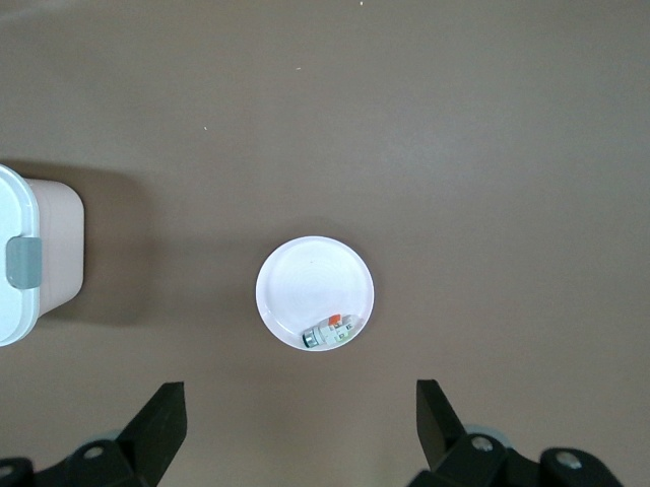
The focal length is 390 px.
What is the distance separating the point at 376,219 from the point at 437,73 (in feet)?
0.761

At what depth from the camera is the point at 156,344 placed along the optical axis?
2.149 feet

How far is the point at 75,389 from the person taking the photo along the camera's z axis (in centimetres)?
67.4

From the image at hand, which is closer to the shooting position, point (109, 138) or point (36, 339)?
point (109, 138)

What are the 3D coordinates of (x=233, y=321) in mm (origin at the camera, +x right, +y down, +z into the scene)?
(-154, 124, 643)

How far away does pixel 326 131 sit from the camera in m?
0.593

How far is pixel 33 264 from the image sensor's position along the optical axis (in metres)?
0.490

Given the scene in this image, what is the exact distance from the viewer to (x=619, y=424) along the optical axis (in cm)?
63.2

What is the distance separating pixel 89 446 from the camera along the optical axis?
104 mm

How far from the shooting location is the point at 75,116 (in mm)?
610

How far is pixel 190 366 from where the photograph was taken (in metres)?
0.657

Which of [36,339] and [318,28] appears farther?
[36,339]

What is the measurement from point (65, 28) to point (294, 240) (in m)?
0.474

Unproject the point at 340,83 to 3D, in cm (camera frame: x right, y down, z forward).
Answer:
(2.0, -24.0, 58.2)

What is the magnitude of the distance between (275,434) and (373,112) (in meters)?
0.551

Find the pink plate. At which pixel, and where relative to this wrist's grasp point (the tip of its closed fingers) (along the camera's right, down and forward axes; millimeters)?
(314,292), offset (-10, 16, 462)

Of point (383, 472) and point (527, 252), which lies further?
point (383, 472)

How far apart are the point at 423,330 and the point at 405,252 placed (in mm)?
130
